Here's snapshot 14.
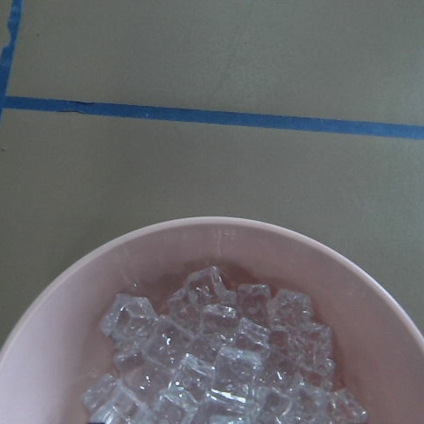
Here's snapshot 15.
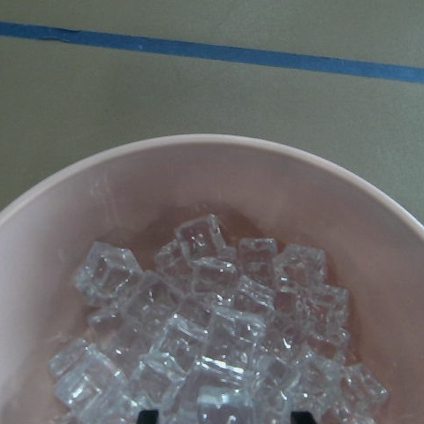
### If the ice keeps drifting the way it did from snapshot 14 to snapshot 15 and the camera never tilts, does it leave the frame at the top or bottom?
Top

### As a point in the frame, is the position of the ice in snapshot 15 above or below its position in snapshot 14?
Above

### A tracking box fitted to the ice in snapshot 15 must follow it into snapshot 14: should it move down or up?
Down

